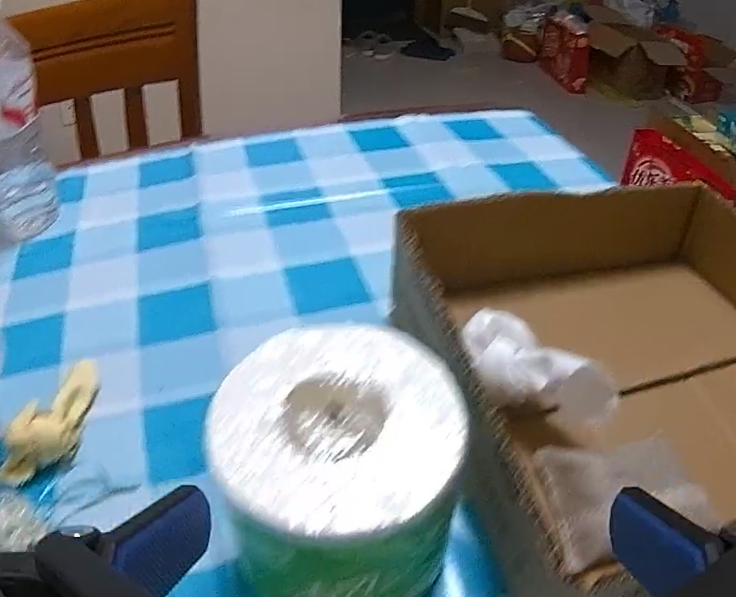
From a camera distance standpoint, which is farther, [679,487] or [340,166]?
[340,166]

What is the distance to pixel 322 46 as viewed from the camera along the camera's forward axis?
2.065m

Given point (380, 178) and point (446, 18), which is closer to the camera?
point (380, 178)

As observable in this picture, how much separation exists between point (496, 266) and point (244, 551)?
26.6 centimetres

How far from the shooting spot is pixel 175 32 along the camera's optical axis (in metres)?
0.828

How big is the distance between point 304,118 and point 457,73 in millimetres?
1202

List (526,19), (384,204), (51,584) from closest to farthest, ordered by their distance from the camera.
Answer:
(51,584), (384,204), (526,19)

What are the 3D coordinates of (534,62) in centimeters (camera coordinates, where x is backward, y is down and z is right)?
(-330.1, -136.3, 92.8)

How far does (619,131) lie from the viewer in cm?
258.8

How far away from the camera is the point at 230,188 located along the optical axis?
1.820 ft

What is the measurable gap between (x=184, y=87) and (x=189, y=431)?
0.681 m

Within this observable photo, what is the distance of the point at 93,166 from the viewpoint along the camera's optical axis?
601mm

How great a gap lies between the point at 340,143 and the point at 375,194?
11.0cm

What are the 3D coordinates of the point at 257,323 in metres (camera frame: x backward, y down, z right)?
(-0.417, 0.017, -0.075)

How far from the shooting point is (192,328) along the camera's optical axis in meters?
0.412

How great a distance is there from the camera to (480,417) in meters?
0.269

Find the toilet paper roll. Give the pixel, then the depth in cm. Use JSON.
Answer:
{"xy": [339, 464], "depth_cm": 21.1}

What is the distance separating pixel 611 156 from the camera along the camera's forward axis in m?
2.378
